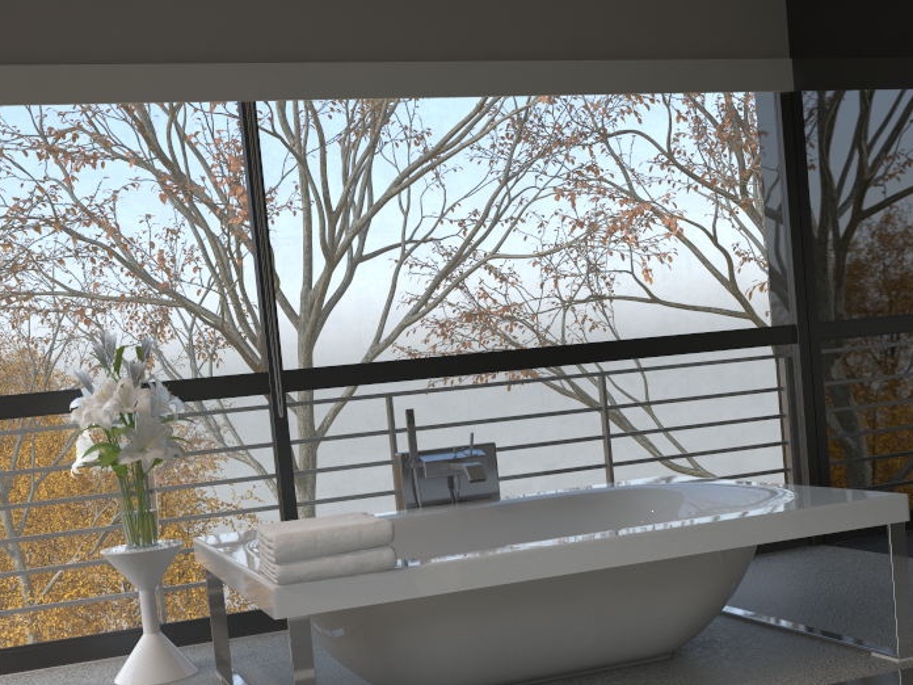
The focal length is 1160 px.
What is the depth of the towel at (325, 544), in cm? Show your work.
Endpoints: (257, 555), (393, 536)
True size: about 36.4 cm
Size in the image = sqrt((393 - 257)^2 + (555 - 536)^2) = 137 px
Distance = focal length * true size / size in the image = 1160 * 36.4 / 137 = 308.2 cm
